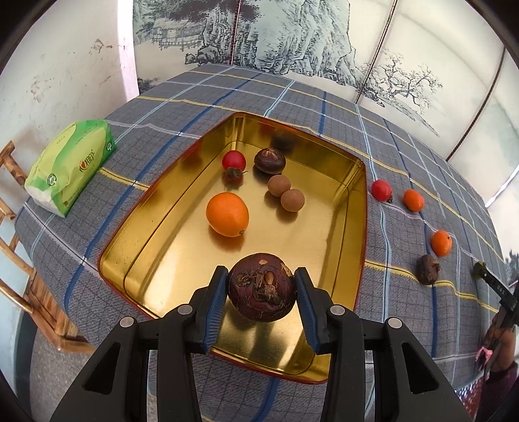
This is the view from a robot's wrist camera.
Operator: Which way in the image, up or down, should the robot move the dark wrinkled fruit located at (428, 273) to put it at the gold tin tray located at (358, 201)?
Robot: up
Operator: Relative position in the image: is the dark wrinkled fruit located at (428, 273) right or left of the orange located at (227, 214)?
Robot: right
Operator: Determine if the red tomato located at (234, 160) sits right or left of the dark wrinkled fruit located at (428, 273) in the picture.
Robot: left
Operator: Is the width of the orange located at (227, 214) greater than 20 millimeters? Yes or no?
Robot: yes
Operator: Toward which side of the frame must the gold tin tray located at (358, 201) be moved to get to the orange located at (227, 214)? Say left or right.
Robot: left
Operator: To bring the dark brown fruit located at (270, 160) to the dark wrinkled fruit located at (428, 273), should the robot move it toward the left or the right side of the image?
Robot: right
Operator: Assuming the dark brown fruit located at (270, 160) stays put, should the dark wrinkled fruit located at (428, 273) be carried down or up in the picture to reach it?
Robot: up
